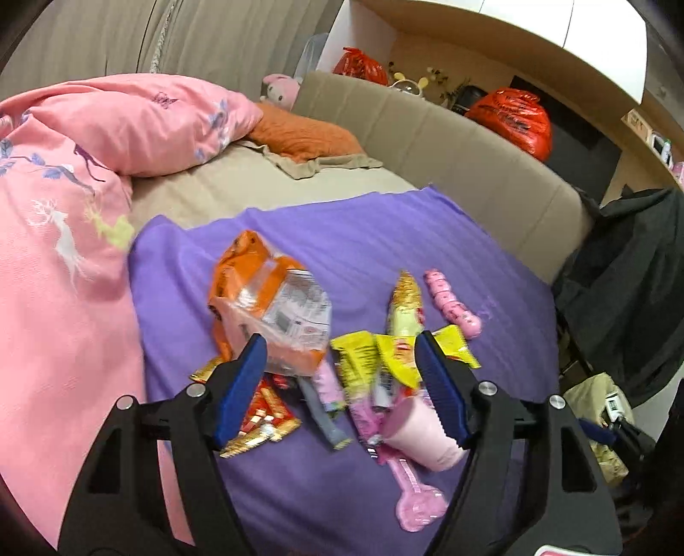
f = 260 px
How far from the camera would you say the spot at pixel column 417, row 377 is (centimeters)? Approximately 22.0 cm
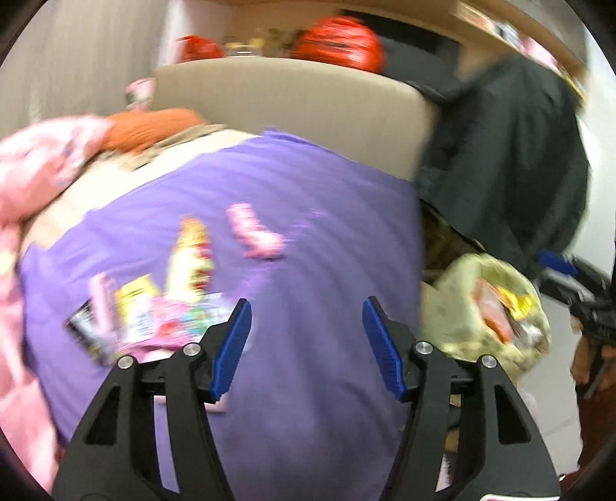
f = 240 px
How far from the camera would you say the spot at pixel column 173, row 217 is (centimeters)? Approximately 36.3 cm
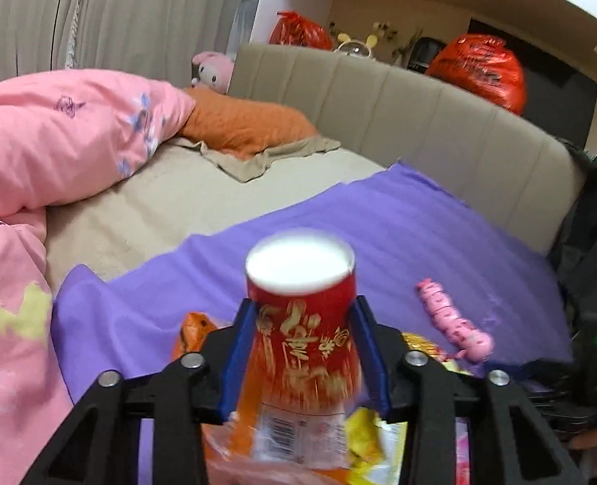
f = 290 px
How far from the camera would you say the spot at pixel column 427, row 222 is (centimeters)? Approximately 56.5 cm
